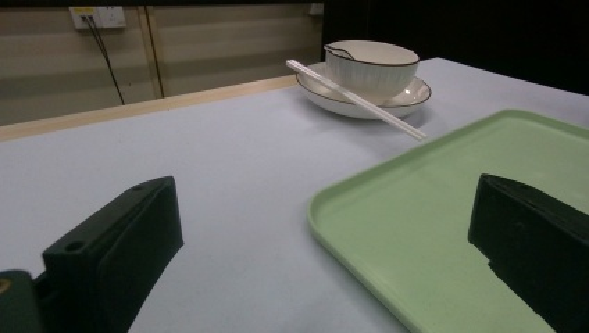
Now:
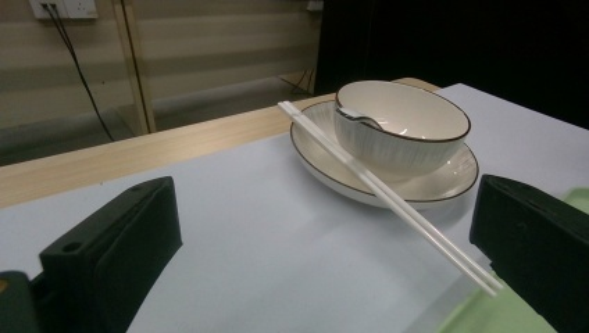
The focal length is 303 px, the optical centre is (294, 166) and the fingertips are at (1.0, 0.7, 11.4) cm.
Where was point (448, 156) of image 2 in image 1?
[403, 79]
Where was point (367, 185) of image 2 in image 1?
[349, 98]
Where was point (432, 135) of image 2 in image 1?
[390, 62]
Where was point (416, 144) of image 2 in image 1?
[378, 68]
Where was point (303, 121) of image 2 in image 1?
[304, 69]
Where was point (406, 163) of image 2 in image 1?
[374, 82]
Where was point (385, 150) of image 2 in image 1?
[359, 75]
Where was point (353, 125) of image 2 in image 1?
[337, 61]
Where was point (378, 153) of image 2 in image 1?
[355, 78]
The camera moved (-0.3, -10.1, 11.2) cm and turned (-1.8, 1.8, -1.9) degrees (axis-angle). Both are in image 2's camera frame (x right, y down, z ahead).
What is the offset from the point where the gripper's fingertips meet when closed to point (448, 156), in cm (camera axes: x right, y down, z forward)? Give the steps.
Match in image 1: (403, 79)
Lens distortion: small
Without the rotation = (403, 79) rotated by (1.8, -1.8, 1.9) degrees = (396, 73)
Parallax in y = 73 − 156 = -83 px
Pixels from centre = 73 − 166 = -93 px
Depth = (focal length × move down − pixels from centre × move ahead) ÷ parallax = (303 × (-10.1) − (-93) × 11.2) ÷ (-83) = (-3060.3 − (-1041.6)) ÷ (-83) = -2018.7 ÷ (-83) = 24.3 cm
Right of the camera = (x − centre x) × depth ÷ focal length = (448 − 294) × 24.3 ÷ 303 = 12.4 cm
Down from the camera = (y − centre y) × depth ÷ focal length = (156 − 166) × 24.3 ÷ 303 = -0.8 cm
Offset = (right, down, depth) − fingertips = (12.4, -0.8, 24.3) − (1.0, 0.7, 11.4) = (11.4, -1.5, 12.9) cm
Is that point where the fingertips would close? no
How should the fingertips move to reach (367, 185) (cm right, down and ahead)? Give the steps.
Match in image 1: (349, 98)
Lens distortion: small
Without the rotation = (349, 98) rotated by (1.8, -1.8, 1.9) degrees = (342, 90)
Parallax in y = 90 − 185 = -95 px
Pixels from centre = 90 − 166 = -76 px
Depth = (focal length × move down − pixels from centre × move ahead) ÷ parallax = (303 × (-10.1) − (-76) × 11.2) ÷ (-95) = (-3060.3 − (-851.2)) ÷ (-95) = -2209.1 ÷ (-95) = 23.3 cm
Right of the camera = (x − centre x) × depth ÷ focal length = (367 − 294) × 23.3 ÷ 303 = 5.6 cm
Down from the camera = (y − centre y) × depth ÷ focal length = (185 − 166) × 23.3 ÷ 303 = 1.5 cm
Offset = (right, down, depth) − fingertips = (5.6, 1.5, 23.3) − (1.0, 0.7, 11.4) = (4.6, 0.8, 11.9) cm
Is that point where the fingertips would close? no
